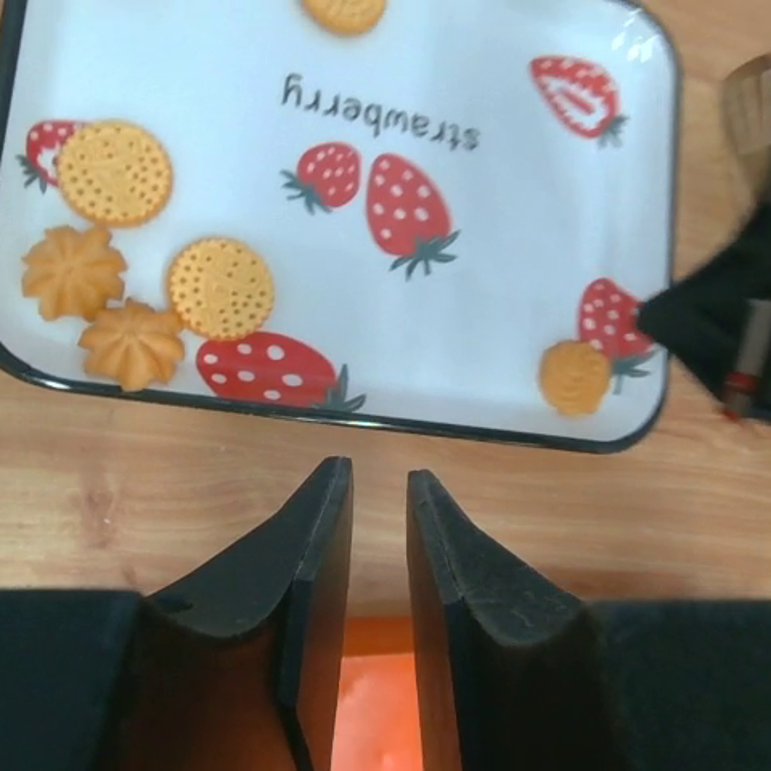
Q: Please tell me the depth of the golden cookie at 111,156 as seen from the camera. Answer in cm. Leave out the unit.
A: 31.0
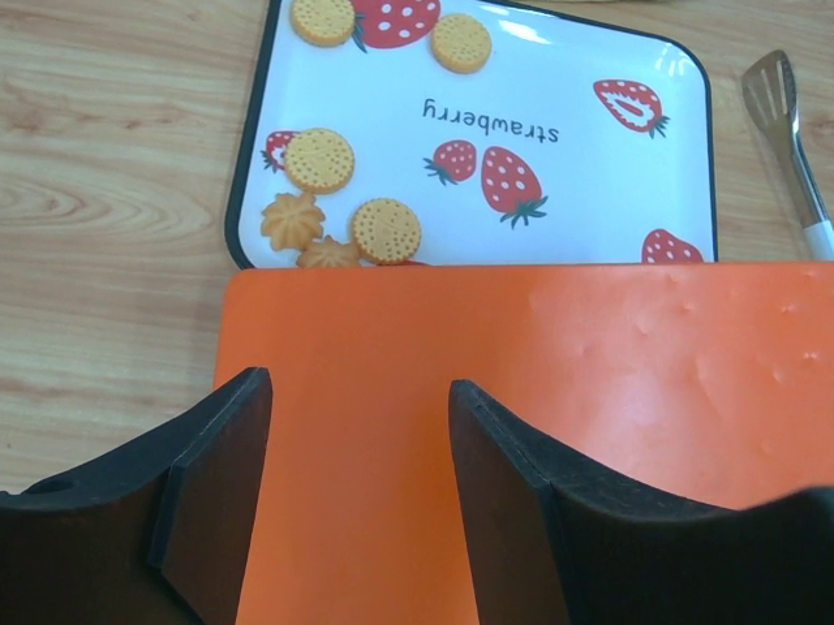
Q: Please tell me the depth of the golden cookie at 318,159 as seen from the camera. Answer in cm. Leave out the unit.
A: 38.9
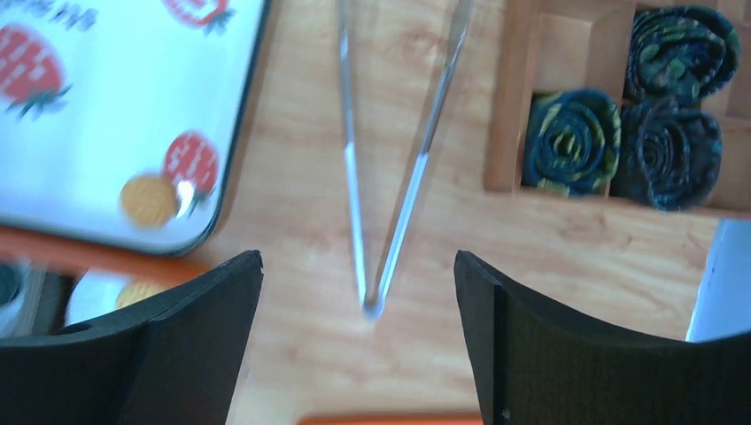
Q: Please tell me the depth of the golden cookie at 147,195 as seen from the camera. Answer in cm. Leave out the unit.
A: 29.5
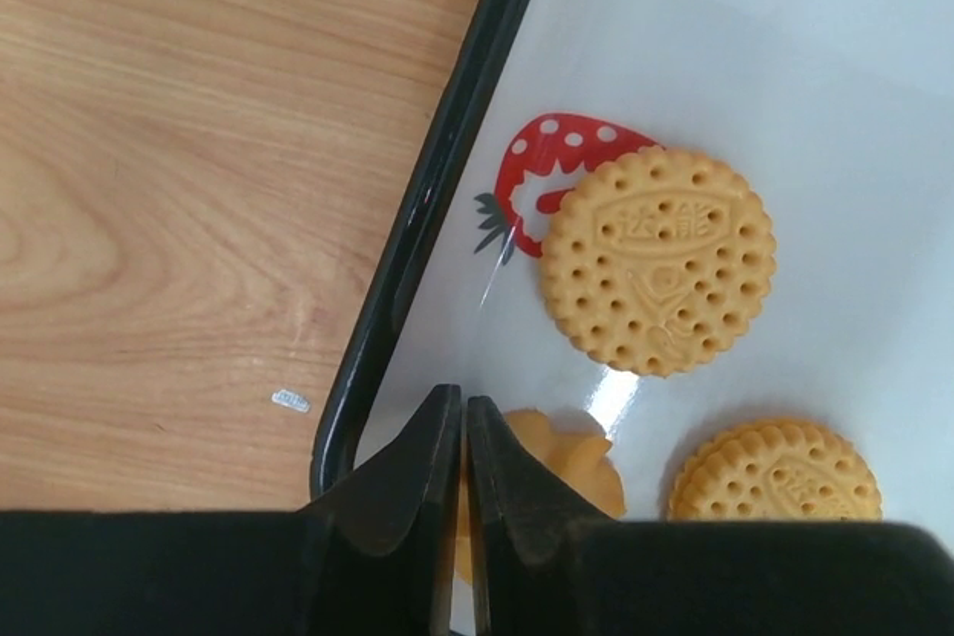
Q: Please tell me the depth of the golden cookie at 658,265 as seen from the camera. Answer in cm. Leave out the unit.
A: 14.1
